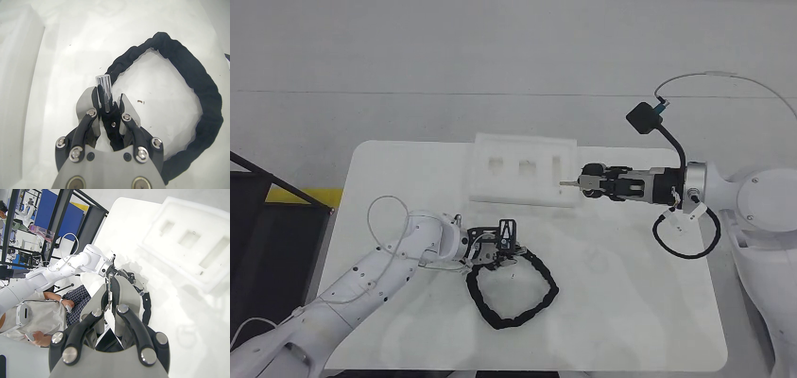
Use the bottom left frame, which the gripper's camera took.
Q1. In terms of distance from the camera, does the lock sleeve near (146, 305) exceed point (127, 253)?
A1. no

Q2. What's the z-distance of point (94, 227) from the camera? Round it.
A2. 109 centimetres

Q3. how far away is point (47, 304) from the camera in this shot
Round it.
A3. 87 centimetres

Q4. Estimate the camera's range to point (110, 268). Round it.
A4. 40 centimetres

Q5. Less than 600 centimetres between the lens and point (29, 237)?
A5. yes

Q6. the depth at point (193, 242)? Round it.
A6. 31 centimetres

